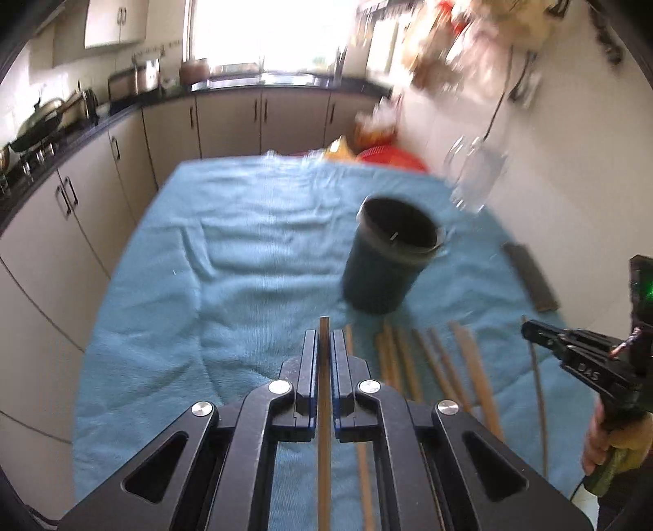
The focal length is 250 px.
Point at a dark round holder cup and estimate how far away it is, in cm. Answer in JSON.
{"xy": [379, 279], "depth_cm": 22.6}
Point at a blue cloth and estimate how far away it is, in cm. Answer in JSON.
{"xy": [234, 260], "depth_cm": 29.1}
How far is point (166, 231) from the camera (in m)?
0.307
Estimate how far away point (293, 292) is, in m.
0.273
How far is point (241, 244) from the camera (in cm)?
31.0
